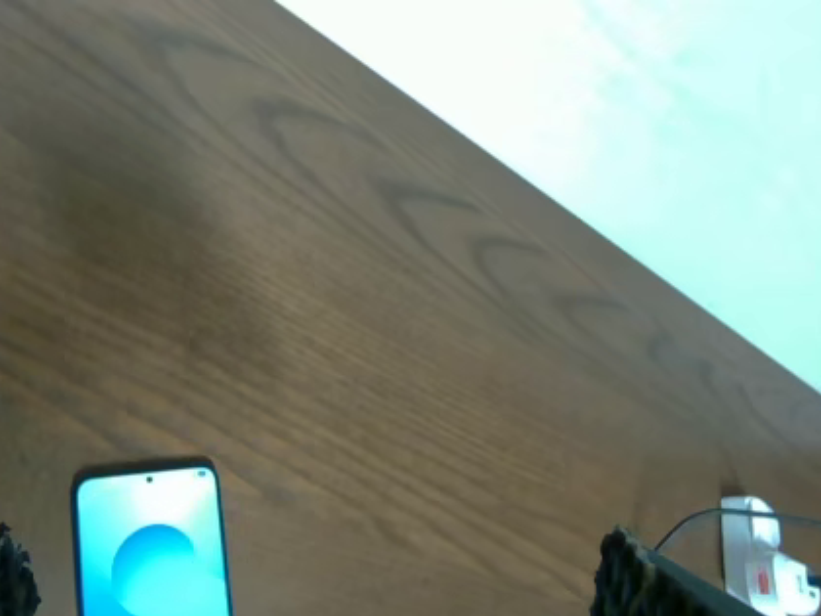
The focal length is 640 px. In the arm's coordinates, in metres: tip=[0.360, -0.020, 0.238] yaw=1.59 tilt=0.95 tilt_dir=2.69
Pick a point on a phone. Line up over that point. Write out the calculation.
Phone: pixel (147, 507)
Spot straight below the gripper: (28, 577)
Error right in the picture ≈ 0.050 m
Error up in the picture ≈ 0.035 m
Picture right, in the arm's axes = (cos(yaw), sin(yaw)) = (cos(1.59), sin(1.59)) = (-0.019, 1.000)
Picture up, in the arm's axes = (-sin(yaw), cos(yaw)) = (-1.000, -0.019)
Move = error right × picture right + error up × picture up = 0.050 × (-0.019, 1.000) + 0.035 × (-1.000, -0.019) = (-0.036, 0.049) m
New position = tip + move = (0.360, -0.020) + (-0.036, 0.049) = (0.324, 0.029) m
Length of the move = √((-0.036)² + 0.049²) = 0.061 m
Lined up already (within 0.02 m)? 0.061 ≥ 0.02, so no
